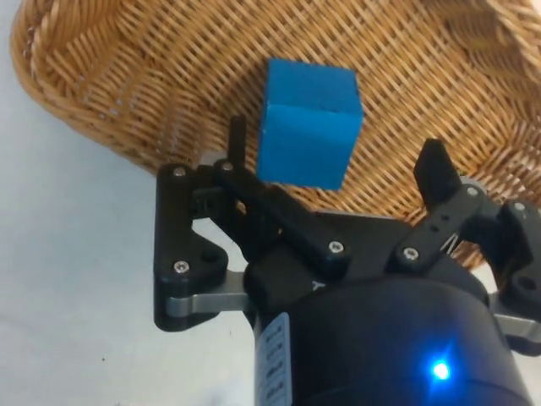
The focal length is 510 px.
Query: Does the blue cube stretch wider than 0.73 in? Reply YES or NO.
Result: YES.
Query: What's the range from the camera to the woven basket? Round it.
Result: Roughly 11 in.
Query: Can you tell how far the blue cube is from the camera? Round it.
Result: Roughly 9 in.
